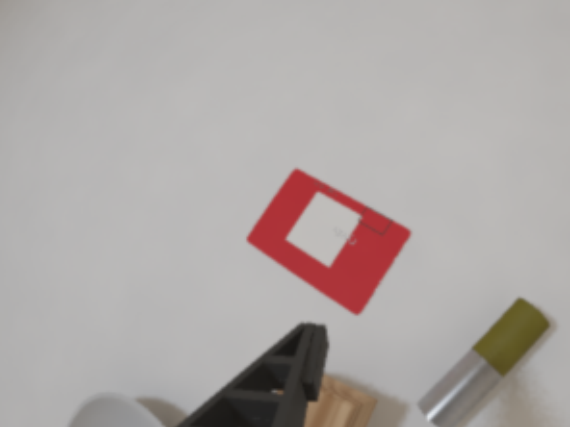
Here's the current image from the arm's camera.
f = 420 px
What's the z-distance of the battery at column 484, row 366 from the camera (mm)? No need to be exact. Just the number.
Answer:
159
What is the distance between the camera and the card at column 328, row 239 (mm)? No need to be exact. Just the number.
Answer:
235
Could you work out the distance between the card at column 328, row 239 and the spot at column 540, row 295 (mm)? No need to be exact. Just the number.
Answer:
117
